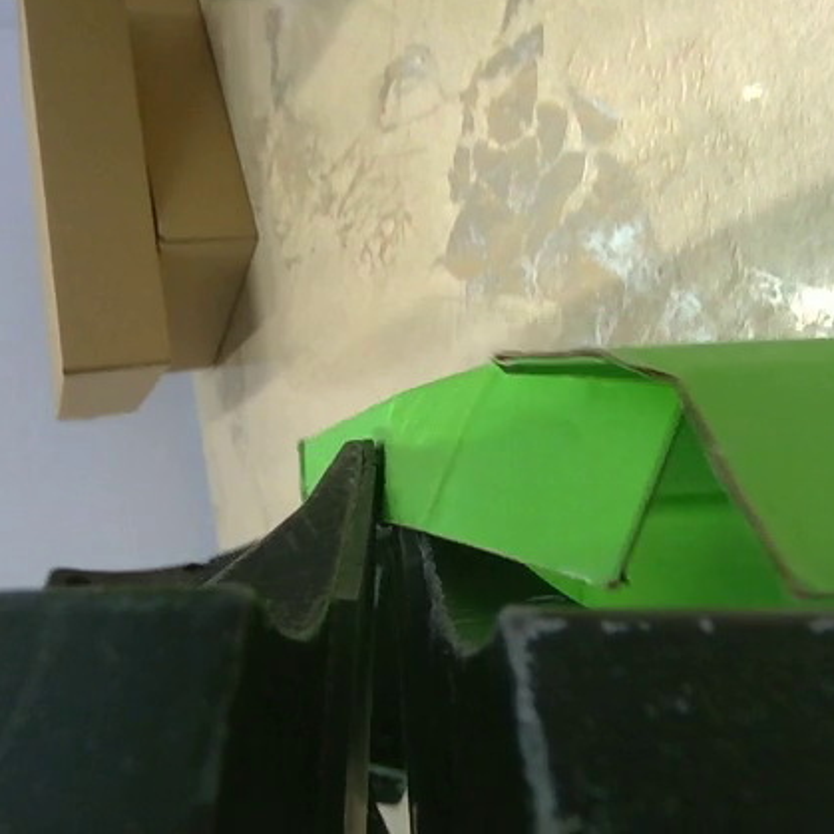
Which side of the frame, left or right, is free of the cardboard box at <146, 221>? Return JSON. -> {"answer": "right"}
Which side edge of the image, right or left, would the bright green paper box at <819, 474> reach if pushed sideways along the longest route out? Return JSON. -> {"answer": "left"}
